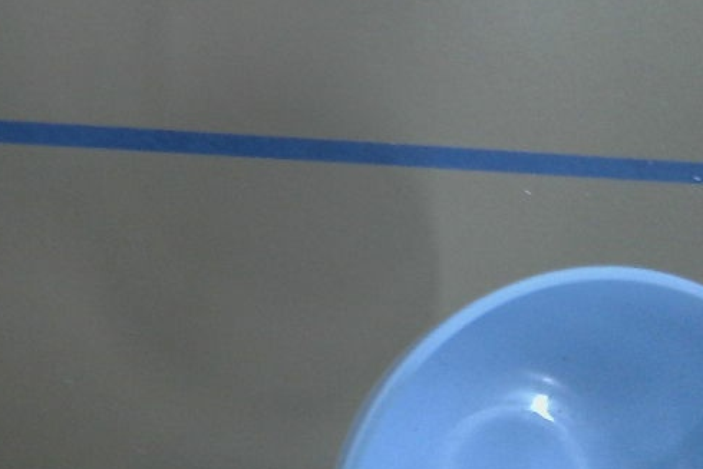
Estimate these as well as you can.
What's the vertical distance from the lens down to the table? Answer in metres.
The camera is at 0.288 m.
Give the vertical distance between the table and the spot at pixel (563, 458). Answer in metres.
It's 0.077 m up.
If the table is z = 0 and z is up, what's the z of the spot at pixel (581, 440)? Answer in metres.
It's 0.079 m up.
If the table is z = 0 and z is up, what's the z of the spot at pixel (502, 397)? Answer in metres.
It's 0.076 m up.
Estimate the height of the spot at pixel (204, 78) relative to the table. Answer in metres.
It's 0.000 m up.
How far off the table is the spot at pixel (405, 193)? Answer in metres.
It's 0.000 m up.
